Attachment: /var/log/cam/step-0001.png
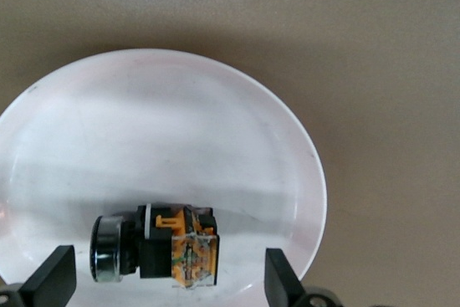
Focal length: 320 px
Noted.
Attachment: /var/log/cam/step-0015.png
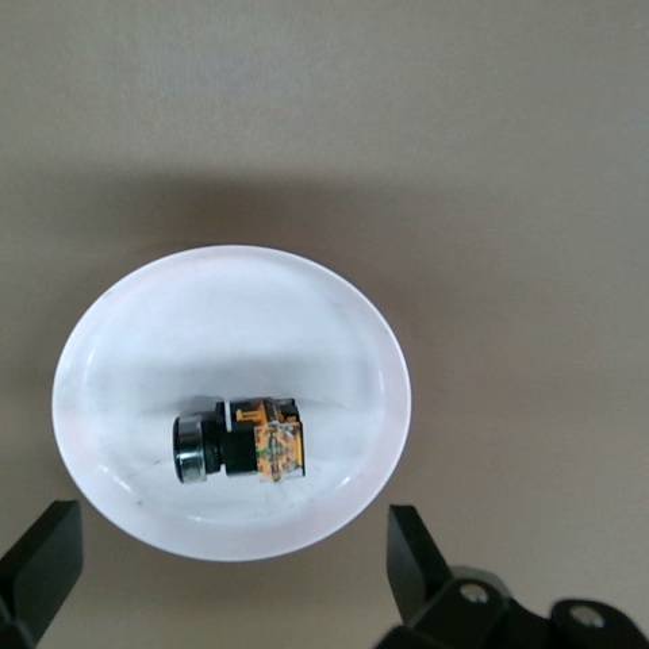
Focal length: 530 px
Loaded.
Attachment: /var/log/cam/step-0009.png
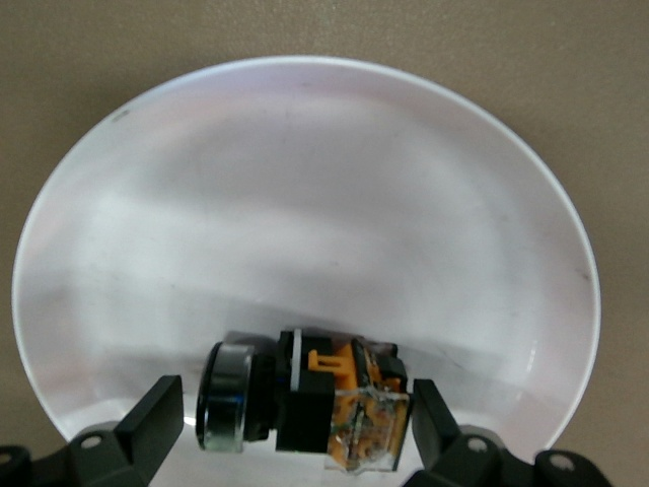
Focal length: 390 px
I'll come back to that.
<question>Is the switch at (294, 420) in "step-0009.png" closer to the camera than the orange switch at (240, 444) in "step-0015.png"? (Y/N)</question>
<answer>Y</answer>
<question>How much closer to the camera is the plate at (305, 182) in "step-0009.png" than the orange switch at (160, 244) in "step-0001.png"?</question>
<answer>4.1 centimetres</answer>
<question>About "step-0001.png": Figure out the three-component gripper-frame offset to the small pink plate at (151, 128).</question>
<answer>1.2 centimetres to the left; 6.3 centimetres up; 1.6 centimetres forward</answer>
